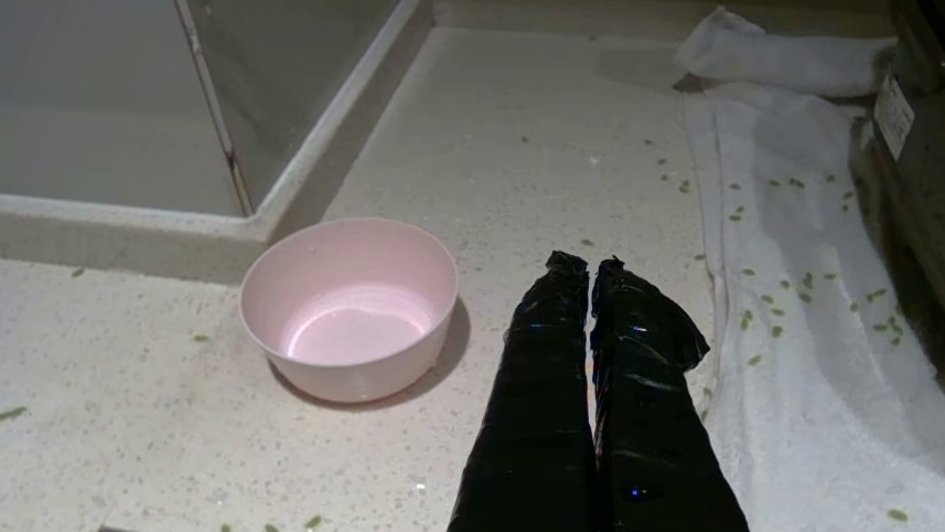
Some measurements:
the pink bowl depth (from camera) - 445 millimeters
the pink bowl breadth - 115 millimeters
